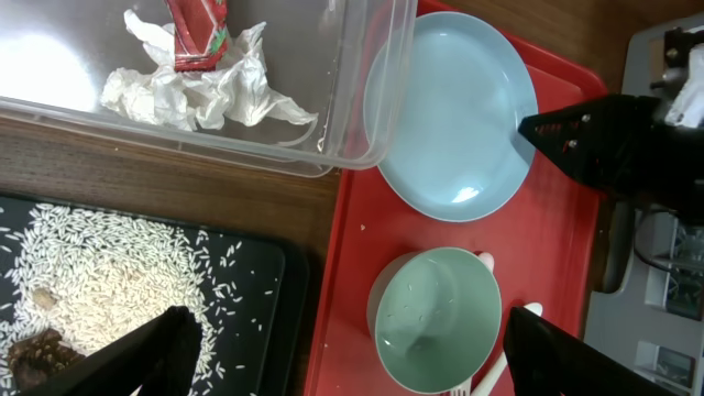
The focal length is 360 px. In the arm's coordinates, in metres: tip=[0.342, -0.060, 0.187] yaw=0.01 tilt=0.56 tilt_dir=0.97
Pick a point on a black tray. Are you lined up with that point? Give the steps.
Black tray: at (267, 256)
Going straight down, the gripper lands at: (265, 240)
Gap right in the picture ~ 0.002 m
Gap up in the picture ~ -0.013 m
Picture right, in the arm's axes = (cos(yaw), sin(yaw)) = (cos(0.01), sin(0.01)) = (1.000, 0.010)
Picture up, in the arm's axes = (-sin(yaw), cos(yaw)) = (-0.010, 1.000)
Move = gap right * picture right + gap up * picture up = 0.002 * (1.000, 0.010) + (-0.013) * (-0.010, 1.000) = (0.002, -0.013) m
New position = tip + move = (0.342, -0.060) + (0.002, -0.013) = (0.344, -0.073) m
Length of the move = sqrt(0.002**2 + (-0.013)**2) = 0.013 m
Lined up (within 0.02 m)? 0.013 < 0.02, so yes
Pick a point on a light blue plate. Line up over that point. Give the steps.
Light blue plate: at (455, 165)
Going straight down, the gripper lands at: (265, 240)
Gap right in the picture ~ 0.175 m
Gap up in the picture ~ 0.066 m
Picture right, in the arm's axes = (cos(yaw), sin(yaw)) = (cos(0.01), sin(0.01)) = (1.000, 0.010)
Picture up, in the arm's axes = (-sin(yaw), cos(yaw)) = (-0.010, 1.000)
Move = gap right * picture right + gap up * picture up = 0.175 * (1.000, 0.010) + 0.066 * (-0.010, 1.000) = (0.174, 0.068) m
New position = tip + move = (0.342, -0.060) + (0.174, 0.068) = (0.516, 0.008) m
Length of the move = sqrt(0.174**2 + 0.068**2) = 0.187 m
Lined up before the move (within 0.02 m)? 0.187 >= 0.02, so no
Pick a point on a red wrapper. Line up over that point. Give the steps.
Red wrapper: at (196, 61)
Going straight down, the gripper lands at: (265, 240)
Gap right in the picture ~ -0.048 m
Gap up in the picture ~ 0.112 m
Picture right, in the arm's axes = (cos(yaw), sin(yaw)) = (cos(0.01), sin(0.01)) = (1.000, 0.010)
Picture up, in the arm's axes = (-sin(yaw), cos(yaw)) = (-0.010, 1.000)
Move = gap right * picture right + gap up * picture up = -0.048 * (1.000, 0.010) + 0.112 * (-0.010, 1.000) = (-0.049, 0.112) m
New position = tip + move = (0.342, -0.060) + (-0.049, 0.112) = (0.293, 0.052) m
Length of the move = sqrt((-0.049)**2 + 0.112**2) = 0.122 m
Lined up before the move (within 0.02 m)? 0.122 >= 0.02, so no
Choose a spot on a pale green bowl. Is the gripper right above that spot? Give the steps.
Pale green bowl: at (433, 308)
Going straight down, the gripper lands at: (265, 240)
Gap right in the picture ~ 0.154 m
Gap up in the picture ~ -0.068 m
Picture right, in the arm's axes = (cos(yaw), sin(yaw)) = (cos(0.01), sin(0.01)) = (1.000, 0.010)
Picture up, in the arm's axes = (-sin(yaw), cos(yaw)) = (-0.010, 1.000)
Move = gap right * picture right + gap up * picture up = 0.154 * (1.000, 0.010) + (-0.068) * (-0.010, 1.000) = (0.155, -0.066) m
New position = tip + move = (0.342, -0.060) + (0.155, -0.066) = (0.497, -0.126) m
Length of the move = sqrt(0.155**2 + (-0.066)**2) = 0.168 m
Lined up (within 0.02 m)? 0.168 >= 0.02, so no
